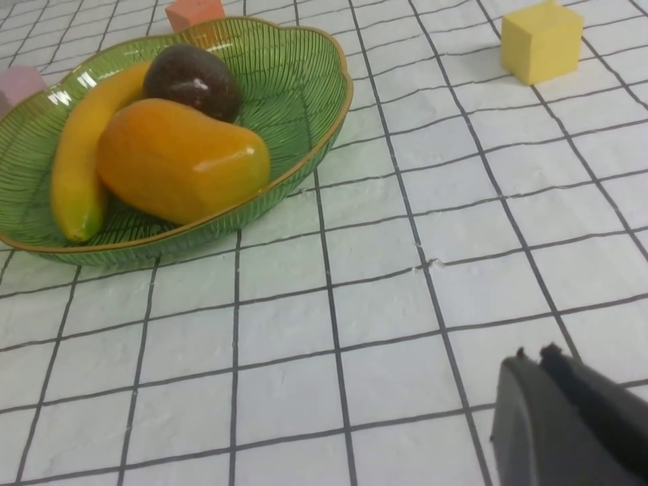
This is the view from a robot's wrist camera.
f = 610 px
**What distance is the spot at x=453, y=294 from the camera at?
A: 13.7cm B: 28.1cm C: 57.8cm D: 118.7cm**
B: 28.1cm

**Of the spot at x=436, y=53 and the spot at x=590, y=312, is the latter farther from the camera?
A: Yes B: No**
B: No

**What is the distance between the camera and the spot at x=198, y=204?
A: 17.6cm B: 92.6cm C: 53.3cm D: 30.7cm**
D: 30.7cm

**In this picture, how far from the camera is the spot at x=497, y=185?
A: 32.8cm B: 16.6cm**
A: 32.8cm

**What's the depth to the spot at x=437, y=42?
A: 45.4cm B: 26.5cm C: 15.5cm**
A: 45.4cm

